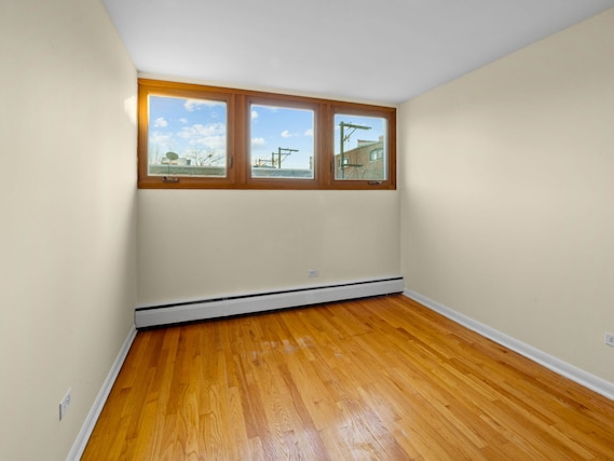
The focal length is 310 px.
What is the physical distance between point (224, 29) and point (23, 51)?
4.83 ft

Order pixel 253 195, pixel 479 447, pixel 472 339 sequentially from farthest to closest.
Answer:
pixel 253 195 > pixel 472 339 > pixel 479 447

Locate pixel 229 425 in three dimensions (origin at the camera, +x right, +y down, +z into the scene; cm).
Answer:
(-45, 115, 184)

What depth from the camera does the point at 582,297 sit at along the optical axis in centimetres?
221

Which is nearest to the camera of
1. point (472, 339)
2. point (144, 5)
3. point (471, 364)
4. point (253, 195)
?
point (144, 5)

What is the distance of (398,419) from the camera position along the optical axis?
73.1 inches

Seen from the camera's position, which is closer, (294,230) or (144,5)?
(144,5)

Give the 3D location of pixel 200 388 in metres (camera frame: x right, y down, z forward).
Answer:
(-0.75, 1.11, 2.22)

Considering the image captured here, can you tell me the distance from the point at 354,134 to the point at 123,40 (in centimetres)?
261

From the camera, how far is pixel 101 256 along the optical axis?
2109 mm

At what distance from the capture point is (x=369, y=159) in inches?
164

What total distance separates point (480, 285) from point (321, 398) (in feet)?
6.53

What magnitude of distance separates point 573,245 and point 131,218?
12.2ft

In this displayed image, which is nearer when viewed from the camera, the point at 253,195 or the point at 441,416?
the point at 441,416

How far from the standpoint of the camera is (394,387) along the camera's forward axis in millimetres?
2181

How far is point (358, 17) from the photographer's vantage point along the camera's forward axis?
2.16 meters

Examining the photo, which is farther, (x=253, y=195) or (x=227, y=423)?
(x=253, y=195)

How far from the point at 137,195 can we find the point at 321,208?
2.00 m

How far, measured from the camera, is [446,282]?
3.49 metres

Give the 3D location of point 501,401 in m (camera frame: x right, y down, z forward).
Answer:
(1.28, 1.12, 1.99)

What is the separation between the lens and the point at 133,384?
227 centimetres

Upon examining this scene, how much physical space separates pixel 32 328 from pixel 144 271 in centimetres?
209

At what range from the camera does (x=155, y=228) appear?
129 inches
